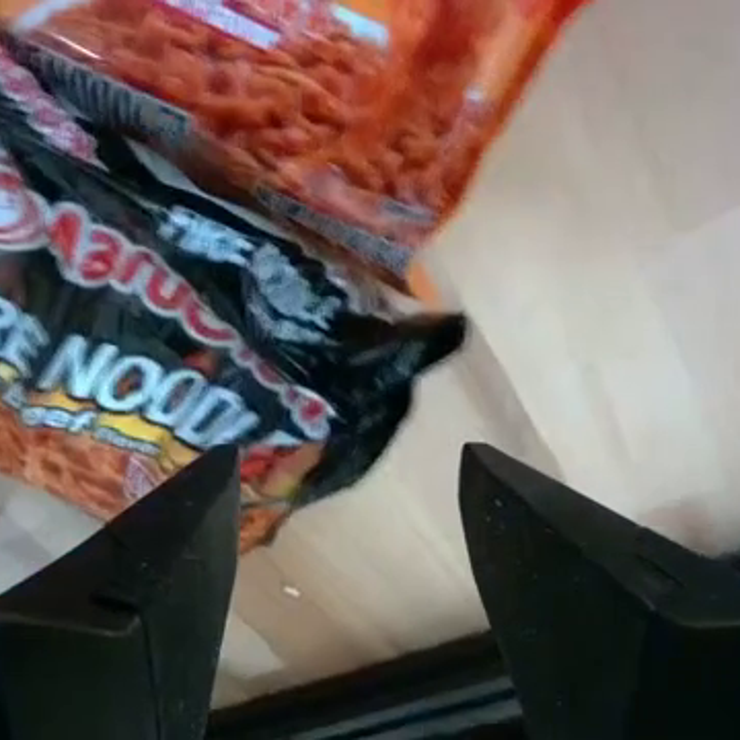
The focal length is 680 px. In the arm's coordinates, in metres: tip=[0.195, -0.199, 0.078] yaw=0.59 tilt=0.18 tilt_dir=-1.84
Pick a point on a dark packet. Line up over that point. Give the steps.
Dark packet: pixel (93, 338)
Spot straight below the gripper: (378, 351)
Error right in the picture ≈ -0.065 m
Error up in the picture ≈ 0.002 m
Picture right, in the arm's axes = (cos(yaw), sin(yaw)) = (cos(0.59), sin(0.59)) = (0.831, 0.556)
Picture up, in the arm's axes = (-sin(yaw), cos(yaw)) = (-0.556, 0.831)
Move = error right * picture right + error up * picture up = -0.065 * (0.831, 0.556) + 0.002 * (-0.556, 0.831) = (-0.055, -0.034) m
New position = tip + move = (0.195, -0.199) + (-0.055, -0.034) = (0.140, -0.233) m
Distance to move = sqrt((-0.055)^2 + (-0.034)^2) = 0.065 m
Lined up already (within 0.02 m)? 0.065 >= 0.02, so no
